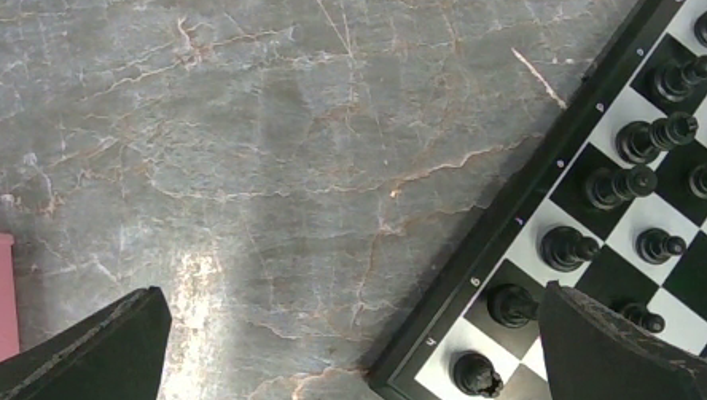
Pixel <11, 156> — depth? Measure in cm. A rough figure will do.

In camera coordinates, pixel <11, 156> has a depth of 30 centimetres.

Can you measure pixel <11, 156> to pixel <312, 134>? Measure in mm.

The direct distance between pixel <11, 156> and pixel <312, 134> works out to 129 millimetres.

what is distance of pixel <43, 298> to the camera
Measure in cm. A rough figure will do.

Pixel <43, 298> sits 29 centimetres from the camera.

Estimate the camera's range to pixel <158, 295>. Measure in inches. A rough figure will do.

Seen from the camera, pixel <158, 295> lies at a depth of 6 inches.

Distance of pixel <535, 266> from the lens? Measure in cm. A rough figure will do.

The distance between the lens and pixel <535, 266> is 29 centimetres.

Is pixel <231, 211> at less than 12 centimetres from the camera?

no

